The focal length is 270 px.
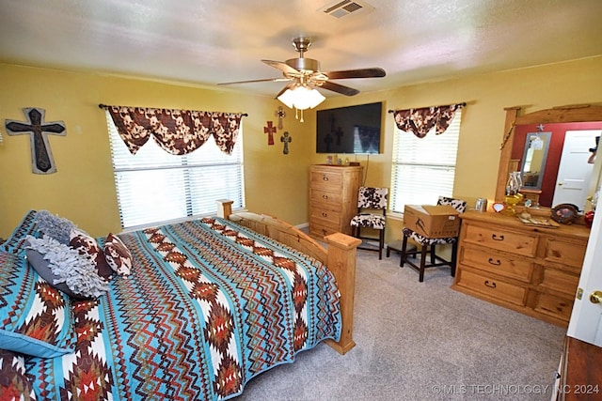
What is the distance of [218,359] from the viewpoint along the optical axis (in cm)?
141

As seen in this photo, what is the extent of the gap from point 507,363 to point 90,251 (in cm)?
282

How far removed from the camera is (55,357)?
1.07 meters

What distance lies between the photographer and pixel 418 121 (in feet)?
11.1

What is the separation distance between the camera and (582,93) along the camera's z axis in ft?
7.76

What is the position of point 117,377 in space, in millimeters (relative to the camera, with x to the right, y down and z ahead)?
(-764, 738, 1142)

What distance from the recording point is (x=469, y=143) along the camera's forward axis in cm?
308

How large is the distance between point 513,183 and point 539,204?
0.29 m

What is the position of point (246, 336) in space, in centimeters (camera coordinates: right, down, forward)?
(-30, 76, 153)

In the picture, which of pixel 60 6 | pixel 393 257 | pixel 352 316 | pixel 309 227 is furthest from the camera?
pixel 309 227

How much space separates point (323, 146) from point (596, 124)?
121 inches

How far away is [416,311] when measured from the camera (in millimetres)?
2514

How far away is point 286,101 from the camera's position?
215 cm

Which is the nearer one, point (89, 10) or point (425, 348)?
point (89, 10)

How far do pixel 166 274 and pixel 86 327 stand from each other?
515 mm

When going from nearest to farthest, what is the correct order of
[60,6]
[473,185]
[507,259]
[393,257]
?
1. [60,6]
2. [507,259]
3. [473,185]
4. [393,257]

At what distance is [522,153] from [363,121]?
1.90 m

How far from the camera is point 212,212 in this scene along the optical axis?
3885mm

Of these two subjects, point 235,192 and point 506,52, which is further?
point 235,192

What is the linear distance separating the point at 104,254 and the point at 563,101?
3.86m

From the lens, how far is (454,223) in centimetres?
296

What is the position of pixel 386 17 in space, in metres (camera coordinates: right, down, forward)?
(0.49, -1.06, 1.59)
